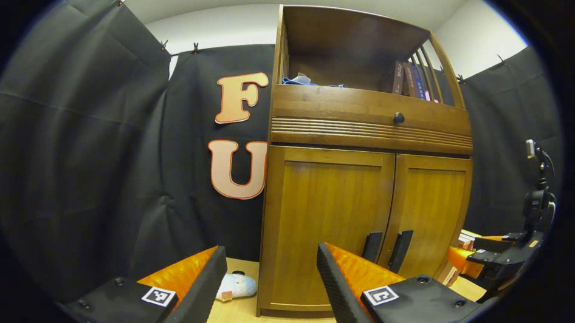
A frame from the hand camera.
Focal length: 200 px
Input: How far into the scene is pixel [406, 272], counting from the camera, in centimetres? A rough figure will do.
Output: 38
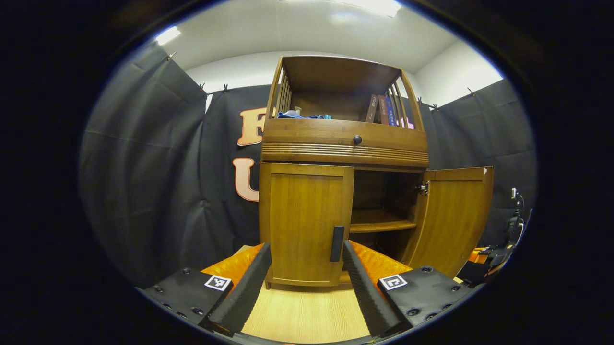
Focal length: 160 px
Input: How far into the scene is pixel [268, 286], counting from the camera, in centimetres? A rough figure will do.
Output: 47
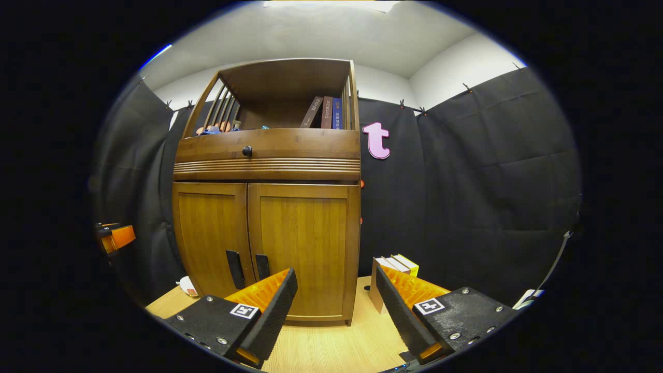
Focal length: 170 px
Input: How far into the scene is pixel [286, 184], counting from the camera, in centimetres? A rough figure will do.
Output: 40
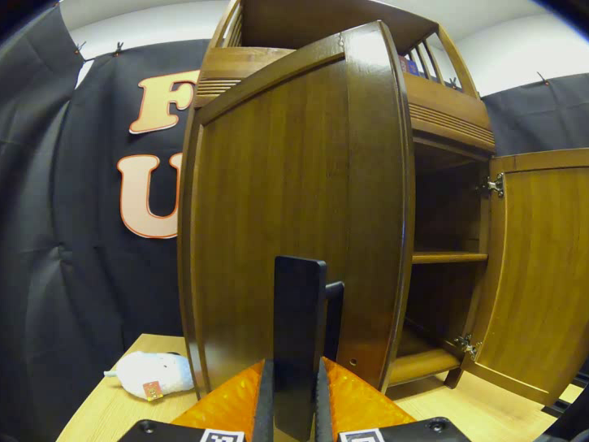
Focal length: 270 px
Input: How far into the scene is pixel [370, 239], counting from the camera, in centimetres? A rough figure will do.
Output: 14
